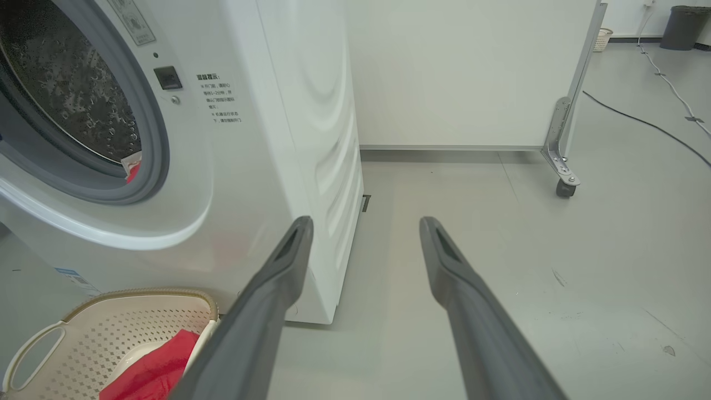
(1) Is pixel (165, 167) nearer to the camera than pixel (575, 189), or the other way round?
Solution: Pixel (165, 167)
(2) what depth is pixel (172, 370) at
[cm]
Solution: 41.3 centimetres
(3) If you stretched a string from pixel (271, 230) straight to pixel (165, 167), how long would it be in cm?
Solution: 14.9 centimetres
(4) Relative to the camera, is pixel (360, 125) farther off than pixel (271, 230)?
Solution: Yes
(5) Range to pixel (414, 225) in cm?
Solution: 71.5 centimetres
(6) What is the depth value of pixel (304, 253) in cm?
Solution: 9.3 centimetres
(7) What's the length of the vector from pixel (575, 189) to pixel (304, 253) in cm?
Solution: 86.8 centimetres
